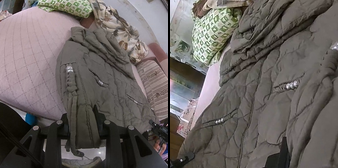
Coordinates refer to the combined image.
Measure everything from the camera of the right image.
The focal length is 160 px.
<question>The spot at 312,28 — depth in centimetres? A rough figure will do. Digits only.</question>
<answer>30</answer>
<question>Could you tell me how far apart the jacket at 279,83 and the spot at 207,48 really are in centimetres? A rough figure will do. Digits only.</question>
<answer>85</answer>
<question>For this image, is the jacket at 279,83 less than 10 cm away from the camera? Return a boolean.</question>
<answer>False</answer>
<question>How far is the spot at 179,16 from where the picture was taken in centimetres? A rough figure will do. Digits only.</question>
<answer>126</answer>
